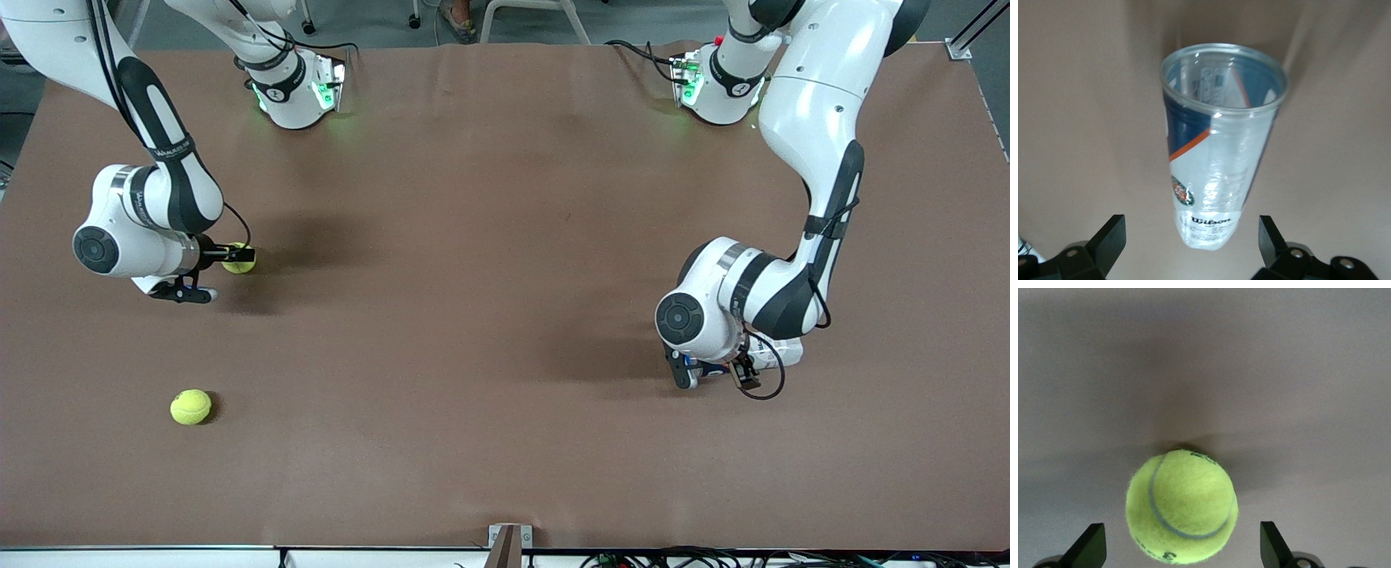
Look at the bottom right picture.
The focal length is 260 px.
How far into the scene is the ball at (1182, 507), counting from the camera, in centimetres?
12.6 centimeters.
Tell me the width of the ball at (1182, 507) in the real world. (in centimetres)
About 6.0 centimeters across.
